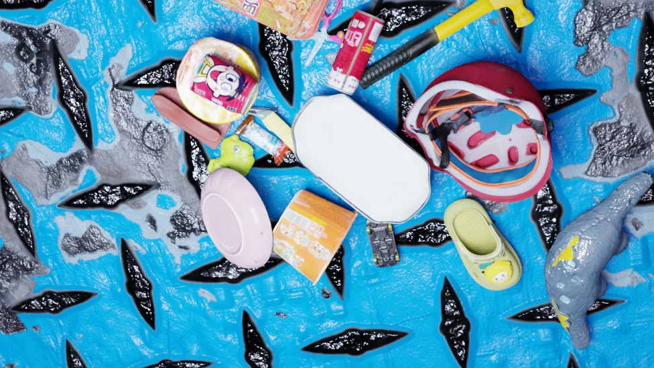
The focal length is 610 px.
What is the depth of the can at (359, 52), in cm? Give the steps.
Opposite edges: (370, 14), (338, 90)
True size ≈ 13.7 cm
Apparent size = √((370 - 338)² + (90 - 14)²) = 82 px
Distance from the camera = focal length × true size / apparent size = 610 × 13.7 / 82 = 101.9 cm
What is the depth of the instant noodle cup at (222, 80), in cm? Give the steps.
Opposite edges: (216, 38), (216, 123)
True size ≈ 14.6 cm
Apparent size = 123 - 38 = 85 px
Distance from the camera = focal length × true size / apparent size = 610 × 14.6 / 85 = 104.8 cm
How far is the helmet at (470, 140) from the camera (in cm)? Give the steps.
Opposite edges: (405, 129), (552, 129)
True size ≈ 23.8 cm
Apparent size = 552 - 405 = 147 px
Distance from the camera = focal length × true size / apparent size = 610 × 23.8 / 147 = 98.8 cm
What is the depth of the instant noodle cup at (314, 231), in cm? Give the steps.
Opposite edges: (332, 202), (292, 266)
True size ≈ 13.5 cm
Apparent size = √((332 - 292)² + (266 - 202)²) = 75 px
Distance from the camera = focal length × true size / apparent size = 610 × 13.5 / 75 = 109.8 cm
